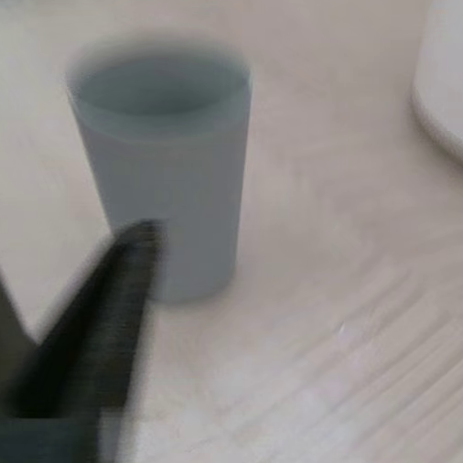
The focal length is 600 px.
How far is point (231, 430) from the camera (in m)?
0.27
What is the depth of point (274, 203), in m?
0.38
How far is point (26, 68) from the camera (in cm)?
49.7
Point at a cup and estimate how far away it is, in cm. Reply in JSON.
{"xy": [162, 165], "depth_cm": 24.9}
